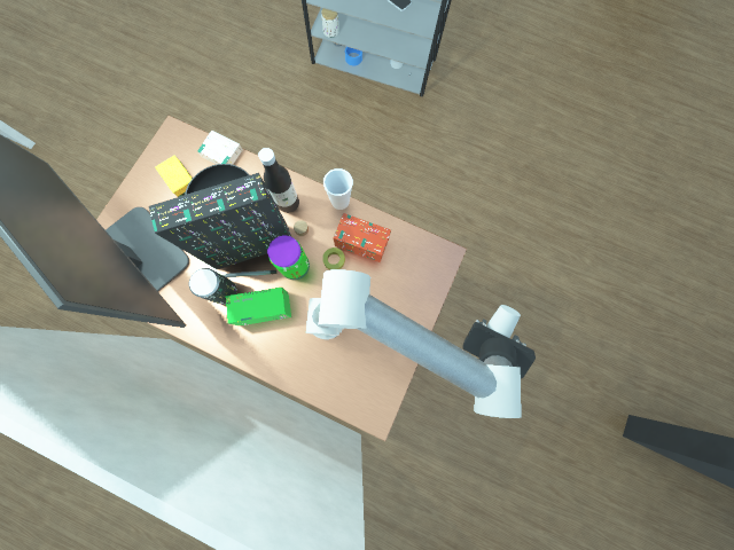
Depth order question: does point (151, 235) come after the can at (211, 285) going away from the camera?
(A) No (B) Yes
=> (B) Yes
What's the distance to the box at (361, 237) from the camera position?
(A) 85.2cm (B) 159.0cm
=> (A) 85.2cm
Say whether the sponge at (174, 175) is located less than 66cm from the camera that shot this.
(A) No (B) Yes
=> (A) No
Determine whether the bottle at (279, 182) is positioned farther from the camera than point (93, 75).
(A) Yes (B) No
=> (B) No
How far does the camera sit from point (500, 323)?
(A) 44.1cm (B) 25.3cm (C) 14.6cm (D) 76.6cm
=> (D) 76.6cm
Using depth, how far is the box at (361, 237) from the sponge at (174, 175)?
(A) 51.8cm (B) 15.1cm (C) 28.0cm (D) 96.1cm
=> (A) 51.8cm
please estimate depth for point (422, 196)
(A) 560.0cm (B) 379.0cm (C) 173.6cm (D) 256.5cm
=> (C) 173.6cm
